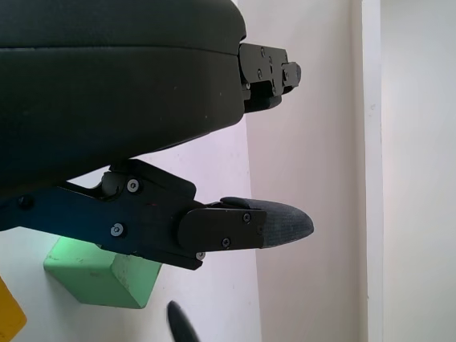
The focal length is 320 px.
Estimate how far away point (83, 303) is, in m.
0.197
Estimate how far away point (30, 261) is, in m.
0.168
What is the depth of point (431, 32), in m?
0.525
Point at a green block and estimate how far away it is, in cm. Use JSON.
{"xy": [106, 277], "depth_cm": 16.1}
